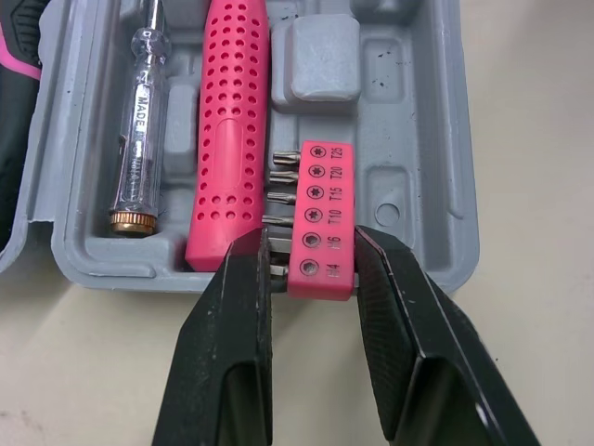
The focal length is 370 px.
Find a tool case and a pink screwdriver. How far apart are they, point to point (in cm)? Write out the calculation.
Tool case: pixel (380, 90), depth ≈ 12.2 cm
Pink screwdriver: pixel (234, 88), depth ≈ 11.1 cm
Difference across the image ≈ 4.7 cm
Depth difference = 12.2 − 11.1 = 1.1 cm
Straight-line distance = √(difference across the image² + depth difference²) = √(4.7² + 1.1²) = 4.8 cm
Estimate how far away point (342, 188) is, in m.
0.102
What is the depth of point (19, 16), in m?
0.120
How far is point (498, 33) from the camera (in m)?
0.125
